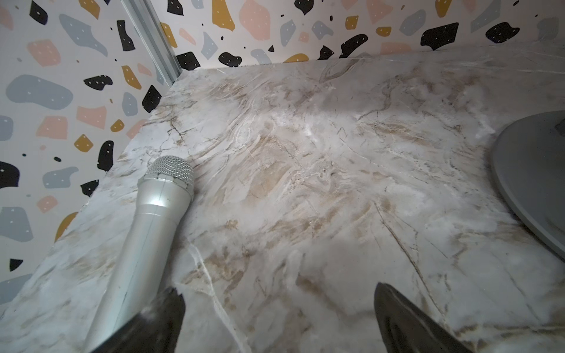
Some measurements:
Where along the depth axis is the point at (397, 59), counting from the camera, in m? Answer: Depth: 0.341 m.
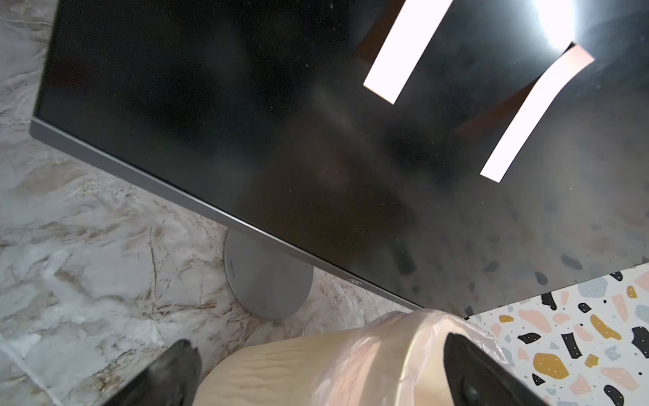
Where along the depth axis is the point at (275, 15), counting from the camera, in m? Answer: Depth: 0.117 m.
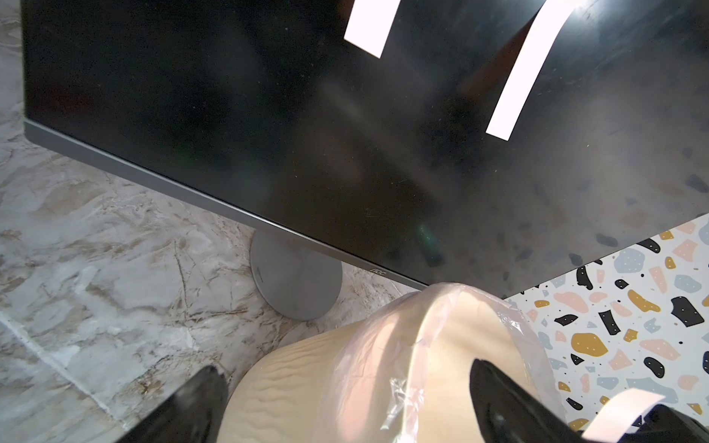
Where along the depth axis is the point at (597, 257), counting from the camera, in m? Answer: Depth: 0.392 m.
